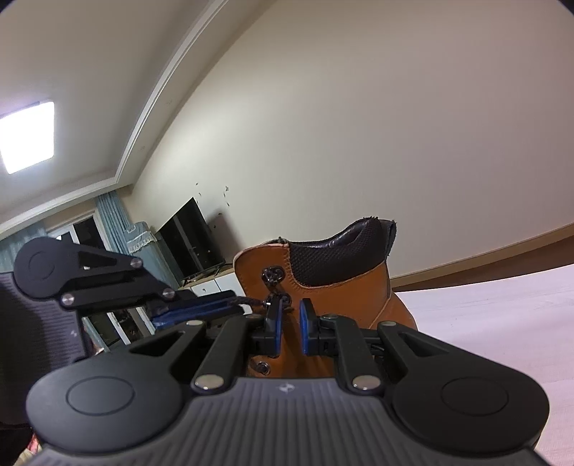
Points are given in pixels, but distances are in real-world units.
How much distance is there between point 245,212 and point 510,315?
7.938 feet

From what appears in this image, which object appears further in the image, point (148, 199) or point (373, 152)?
point (148, 199)

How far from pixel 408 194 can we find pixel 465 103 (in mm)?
687

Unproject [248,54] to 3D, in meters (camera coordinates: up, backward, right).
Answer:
(1.589, -1.785, -0.368)

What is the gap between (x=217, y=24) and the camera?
1.688 metres

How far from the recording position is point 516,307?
183 mm

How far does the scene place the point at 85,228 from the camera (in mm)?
3680

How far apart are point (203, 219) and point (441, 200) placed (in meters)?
2.283

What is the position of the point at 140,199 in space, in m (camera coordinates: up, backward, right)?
(0.770, -3.904, -2.538)

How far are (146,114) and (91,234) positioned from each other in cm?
257.0

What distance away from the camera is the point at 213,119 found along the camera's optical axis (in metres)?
2.282

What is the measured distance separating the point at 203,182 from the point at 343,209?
1.611m

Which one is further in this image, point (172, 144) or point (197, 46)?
point (172, 144)

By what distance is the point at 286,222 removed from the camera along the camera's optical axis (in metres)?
2.224

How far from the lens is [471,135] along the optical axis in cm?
114.6

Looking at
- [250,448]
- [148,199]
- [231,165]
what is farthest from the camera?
[148,199]

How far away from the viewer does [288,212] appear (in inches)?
85.54

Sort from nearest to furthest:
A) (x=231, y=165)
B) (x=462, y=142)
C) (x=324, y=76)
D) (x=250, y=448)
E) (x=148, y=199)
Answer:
(x=250, y=448) < (x=462, y=142) < (x=324, y=76) < (x=231, y=165) < (x=148, y=199)

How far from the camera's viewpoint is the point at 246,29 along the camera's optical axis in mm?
1679

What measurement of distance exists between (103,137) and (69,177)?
1.011m

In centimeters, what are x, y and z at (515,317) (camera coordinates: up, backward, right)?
(-6.7, -17.4, 20.7)

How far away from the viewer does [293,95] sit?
1.730 meters

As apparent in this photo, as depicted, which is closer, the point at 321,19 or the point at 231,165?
the point at 321,19
